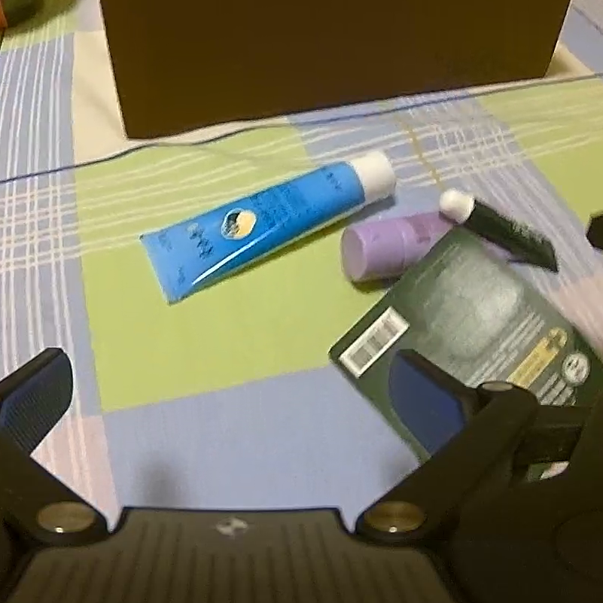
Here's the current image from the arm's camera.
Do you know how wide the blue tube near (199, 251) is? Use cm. About 3.3 cm
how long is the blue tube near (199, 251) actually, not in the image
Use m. About 0.138 m
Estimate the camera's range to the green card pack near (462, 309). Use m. About 0.231 m
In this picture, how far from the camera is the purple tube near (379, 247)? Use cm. About 25.8 cm
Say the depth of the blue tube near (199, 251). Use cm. About 28.6 cm
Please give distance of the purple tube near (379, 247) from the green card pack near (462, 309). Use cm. About 5.0 cm
